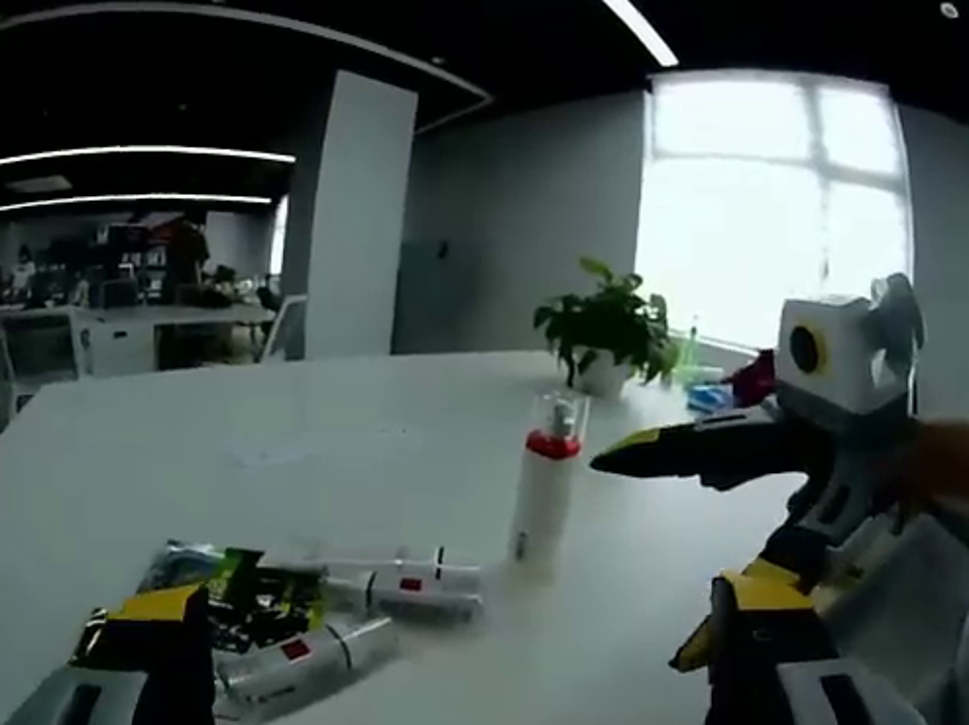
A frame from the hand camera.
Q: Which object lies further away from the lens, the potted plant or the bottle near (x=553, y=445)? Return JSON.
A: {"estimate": "potted plant"}
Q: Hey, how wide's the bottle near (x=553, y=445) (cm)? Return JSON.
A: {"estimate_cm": 4.0}
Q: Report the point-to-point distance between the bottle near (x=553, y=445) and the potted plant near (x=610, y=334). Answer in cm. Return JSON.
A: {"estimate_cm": 74.2}
